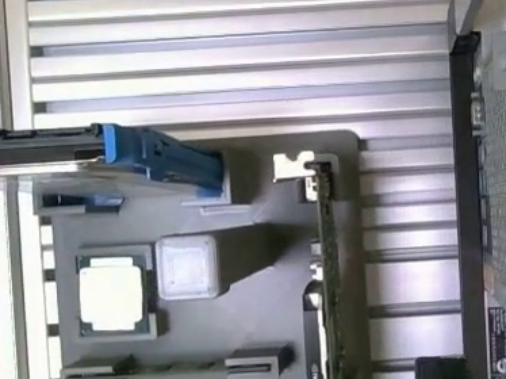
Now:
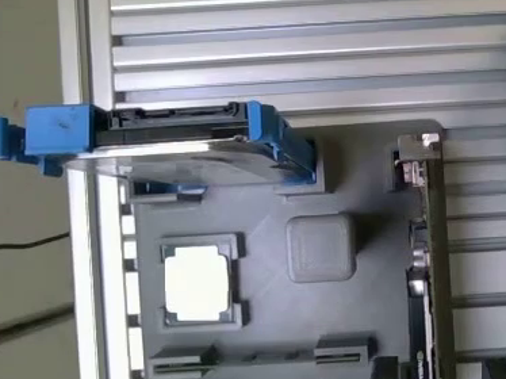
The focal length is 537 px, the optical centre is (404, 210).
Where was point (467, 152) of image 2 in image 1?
[386, 162]
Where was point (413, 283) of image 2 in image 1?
[309, 296]
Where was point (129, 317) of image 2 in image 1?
[49, 326]
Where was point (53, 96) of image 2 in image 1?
hidden
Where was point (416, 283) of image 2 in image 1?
[312, 296]
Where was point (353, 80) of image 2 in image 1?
[270, 91]
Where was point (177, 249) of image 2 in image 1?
[93, 260]
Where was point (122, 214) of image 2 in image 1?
[41, 224]
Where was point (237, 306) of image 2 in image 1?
[152, 316]
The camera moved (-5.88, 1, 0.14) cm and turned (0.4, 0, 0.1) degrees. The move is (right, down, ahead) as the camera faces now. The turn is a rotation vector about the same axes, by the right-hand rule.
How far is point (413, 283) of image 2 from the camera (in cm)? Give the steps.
Same point in image 1: (309, 296)
Lens distortion: small
Corrected for the turn = (309, 296) rotated by (-0.4, 0, -0.1) degrees = (309, 300)
Disparity in x = 309 - 413 = -104 px
Pixels from centre = 309 - 404 = -95 px
Depth = (focal length · move right - pixels from centre · move ahead) / disparity = (537 · (-5.88) - (-95) · 0.14) / (-104) = (-3157.56 - (-13.3)) / (-104) = -3144.26 / (-104) = 30.2 cm
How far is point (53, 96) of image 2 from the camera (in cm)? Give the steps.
Same point in image 1: hidden, so can't triangulate
Depth by eye ≈ 121.9 cm
